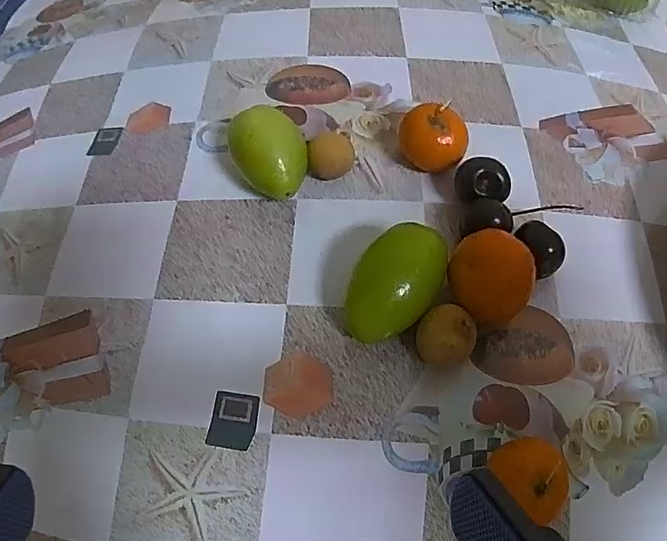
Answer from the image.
The small orange at (433, 137) and the small brown fruit at (445, 333): distance?
A. 1.1 inches
B. 4.0 inches
C. 2.1 inches
B
Depth reading at the table at (148, 253)?
A. 4.8 inches
B. 1.2 inches
C. 2.4 inches
D. 9.8 inches
D
For this image, determine the depth of point (271, 117).
A. 32.0 inches
B. 9.7 inches
C. 21.5 inches
D. 14.5 inches
B
How far away does the large green fruit at (396, 281) sit from the point where this was shot?
A. 8.0 inches
B. 4.6 inches
A
So how far away from us is the small brown fruit at (445, 333) in this picture?
A. 11.7 inches
B. 3.6 inches
C. 7.9 inches
D. 5.3 inches
C
